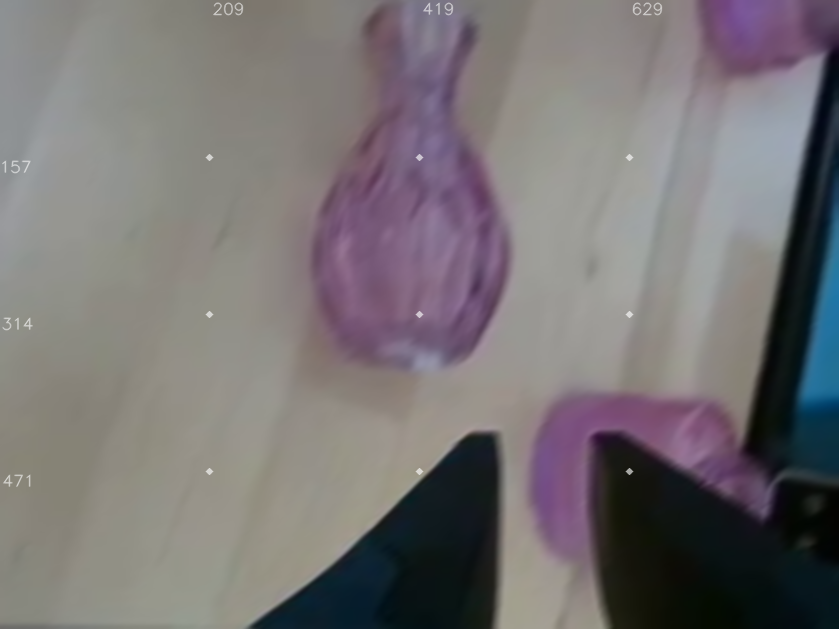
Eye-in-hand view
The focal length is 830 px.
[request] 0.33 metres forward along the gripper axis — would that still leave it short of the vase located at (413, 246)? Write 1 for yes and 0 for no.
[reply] 0
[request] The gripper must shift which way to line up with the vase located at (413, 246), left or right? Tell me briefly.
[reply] For the vase located at (413, 246), it's left.
